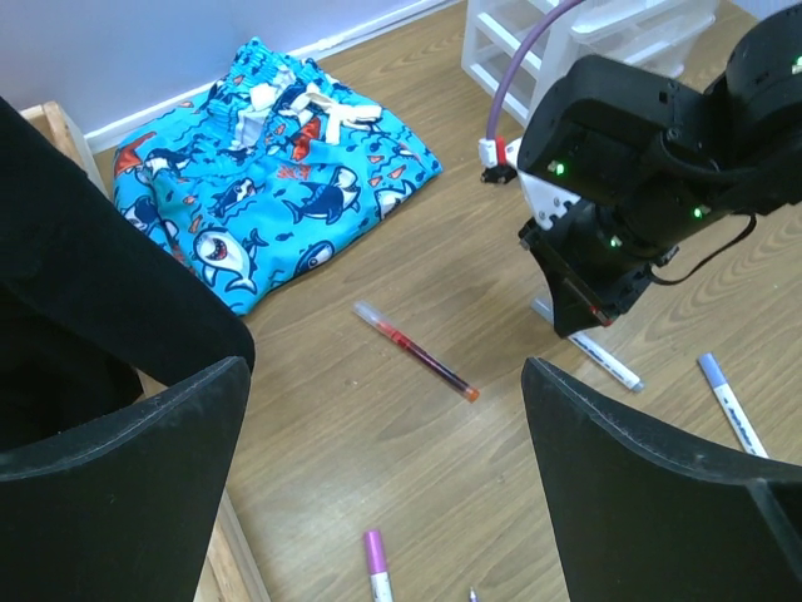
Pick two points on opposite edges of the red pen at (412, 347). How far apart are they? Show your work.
True size ≈ 14.1 cm
Edges: (355, 303), (476, 396)
Apparent size = √((476 − 355)² + (396 − 303)²) = 153 px
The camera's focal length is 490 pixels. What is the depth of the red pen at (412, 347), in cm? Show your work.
Distance from the camera = focal length × true size / apparent size = 490 × 14.1 / 153 = 45.2 cm
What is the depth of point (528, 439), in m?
0.417
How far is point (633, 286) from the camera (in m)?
0.370
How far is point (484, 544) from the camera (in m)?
0.380
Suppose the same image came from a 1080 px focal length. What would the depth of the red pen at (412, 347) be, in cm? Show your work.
Distance from the camera = focal length × true size / apparent size = 1080 × 14.1 / 153 = 99.5 cm
